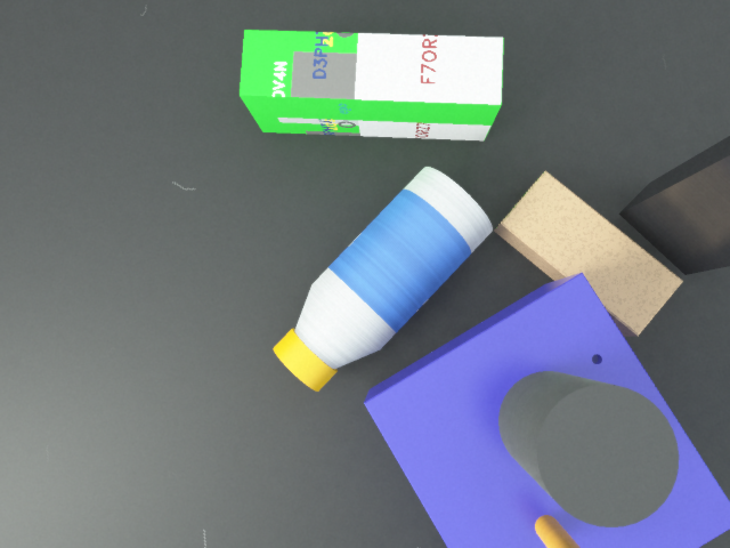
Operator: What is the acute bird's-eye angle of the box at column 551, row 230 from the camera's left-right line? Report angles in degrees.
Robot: 41
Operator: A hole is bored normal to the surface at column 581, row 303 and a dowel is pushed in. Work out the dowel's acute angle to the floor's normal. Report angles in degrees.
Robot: 0
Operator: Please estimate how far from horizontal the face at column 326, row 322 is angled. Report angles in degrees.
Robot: 25
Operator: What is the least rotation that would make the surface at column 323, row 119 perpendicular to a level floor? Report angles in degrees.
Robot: 0
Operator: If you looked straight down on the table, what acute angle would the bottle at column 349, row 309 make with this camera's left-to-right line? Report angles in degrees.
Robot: 46
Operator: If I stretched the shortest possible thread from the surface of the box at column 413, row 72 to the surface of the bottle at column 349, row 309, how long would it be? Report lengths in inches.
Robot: 0.9
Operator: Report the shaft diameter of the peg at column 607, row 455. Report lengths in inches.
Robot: 1.6
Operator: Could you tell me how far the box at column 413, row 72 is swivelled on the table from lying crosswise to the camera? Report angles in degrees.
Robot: 3
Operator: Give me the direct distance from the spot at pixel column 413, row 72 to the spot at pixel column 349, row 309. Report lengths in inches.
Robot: 4.3
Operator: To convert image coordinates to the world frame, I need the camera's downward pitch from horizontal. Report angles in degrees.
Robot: 84
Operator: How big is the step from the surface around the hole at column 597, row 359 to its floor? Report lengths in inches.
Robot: 0.2
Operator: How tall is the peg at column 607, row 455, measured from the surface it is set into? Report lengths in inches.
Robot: 2.6
